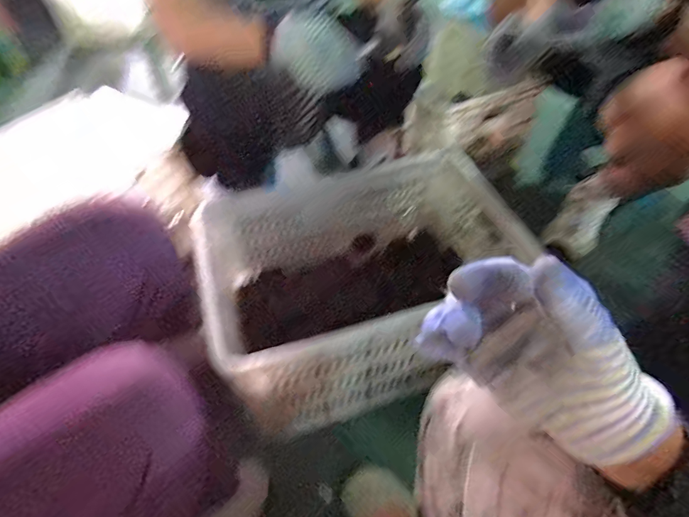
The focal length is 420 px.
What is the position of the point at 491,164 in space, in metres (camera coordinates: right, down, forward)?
(0.466, -0.297, 1.305)

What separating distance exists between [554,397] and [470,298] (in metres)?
0.079

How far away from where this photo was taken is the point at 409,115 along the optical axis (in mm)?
1103

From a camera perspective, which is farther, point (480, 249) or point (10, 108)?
point (10, 108)

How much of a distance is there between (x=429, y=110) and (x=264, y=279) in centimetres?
59.5

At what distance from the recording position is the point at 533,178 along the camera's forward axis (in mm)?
1226

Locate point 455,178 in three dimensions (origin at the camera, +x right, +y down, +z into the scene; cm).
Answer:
(23.0, -16.5, 85.4)

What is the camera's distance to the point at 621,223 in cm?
101.9

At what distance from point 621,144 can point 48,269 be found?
3.745ft

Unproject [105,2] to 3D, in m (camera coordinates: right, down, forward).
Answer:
(-1.023, -1.097, 1.896)

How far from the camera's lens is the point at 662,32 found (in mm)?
672

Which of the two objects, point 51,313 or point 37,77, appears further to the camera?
point 37,77

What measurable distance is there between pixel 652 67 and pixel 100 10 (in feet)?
6.879

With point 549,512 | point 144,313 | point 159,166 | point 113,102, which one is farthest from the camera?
point 113,102

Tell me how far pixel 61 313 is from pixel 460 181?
2.341ft

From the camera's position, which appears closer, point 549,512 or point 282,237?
point 549,512

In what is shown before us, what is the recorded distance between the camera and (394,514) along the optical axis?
0.657 m

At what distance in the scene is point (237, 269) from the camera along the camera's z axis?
904 mm

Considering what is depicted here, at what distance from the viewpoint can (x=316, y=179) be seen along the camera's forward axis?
1.194 m

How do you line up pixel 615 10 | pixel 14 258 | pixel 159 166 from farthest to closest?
pixel 159 166 > pixel 615 10 > pixel 14 258

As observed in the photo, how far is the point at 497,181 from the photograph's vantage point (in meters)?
1.332

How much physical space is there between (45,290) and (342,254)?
53.6 centimetres

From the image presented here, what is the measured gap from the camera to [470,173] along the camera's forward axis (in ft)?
2.731
